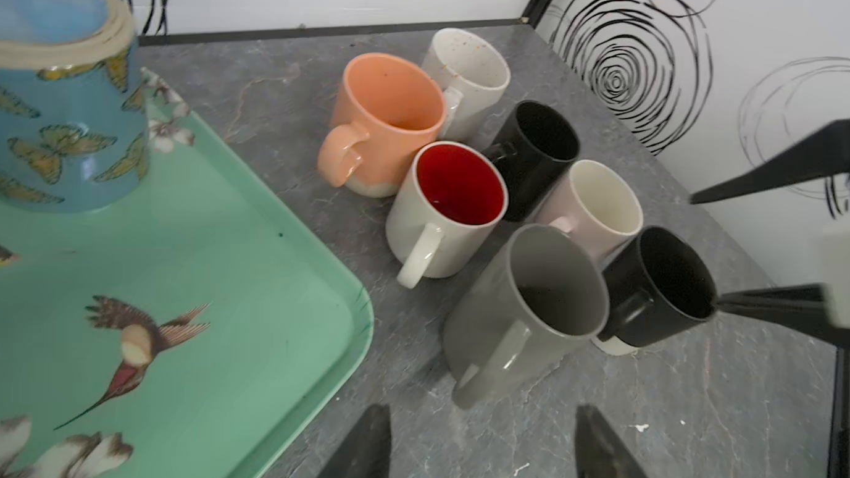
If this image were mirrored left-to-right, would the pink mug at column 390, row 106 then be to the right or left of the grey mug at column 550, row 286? right
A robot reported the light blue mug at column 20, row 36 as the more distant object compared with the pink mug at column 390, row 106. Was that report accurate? no
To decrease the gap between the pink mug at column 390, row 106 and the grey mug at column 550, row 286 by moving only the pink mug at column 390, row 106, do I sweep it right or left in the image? right
